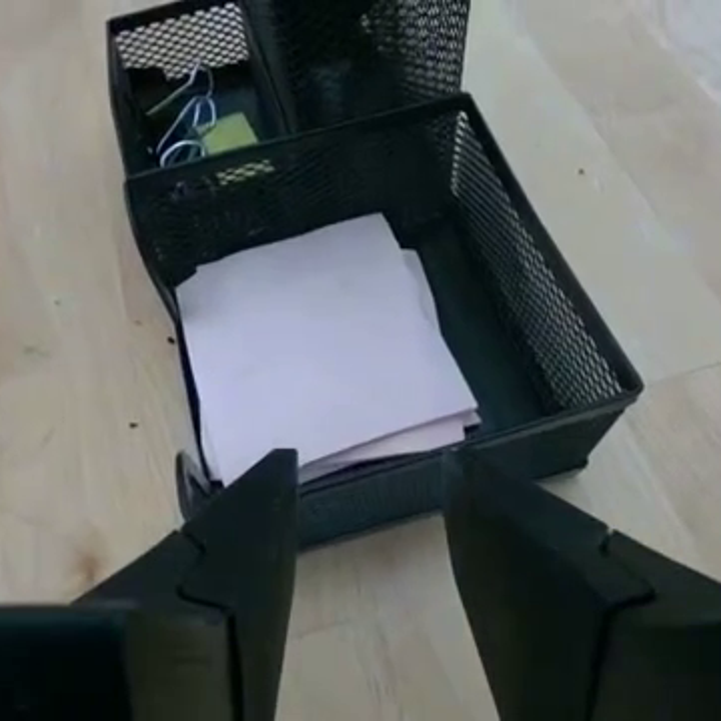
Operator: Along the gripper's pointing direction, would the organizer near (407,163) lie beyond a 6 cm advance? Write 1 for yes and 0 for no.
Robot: 1
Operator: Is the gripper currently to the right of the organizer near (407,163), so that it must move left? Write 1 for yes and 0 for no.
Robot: 0
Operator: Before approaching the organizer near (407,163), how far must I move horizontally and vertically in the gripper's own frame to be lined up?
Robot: right by 2.2 cm, then up by 4.2 cm
